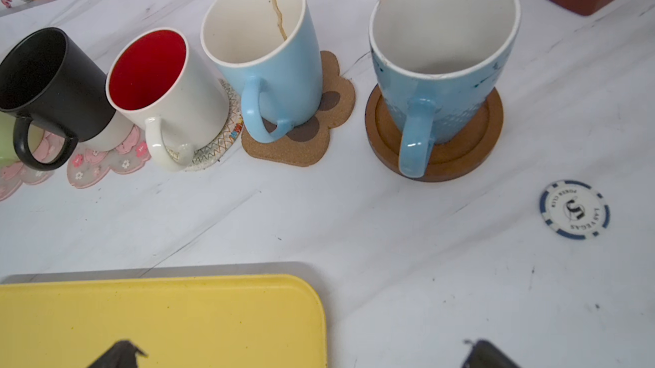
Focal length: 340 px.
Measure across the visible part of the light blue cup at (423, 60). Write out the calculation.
Real span ≈ 7.8 cm
Opposite edges: (370, 34), (489, 93)
Span in pixels = √((489 - 370)² + (93 - 34)²) = 133 px
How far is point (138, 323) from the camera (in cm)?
29.7
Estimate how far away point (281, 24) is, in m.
0.292
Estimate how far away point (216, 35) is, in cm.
26.6
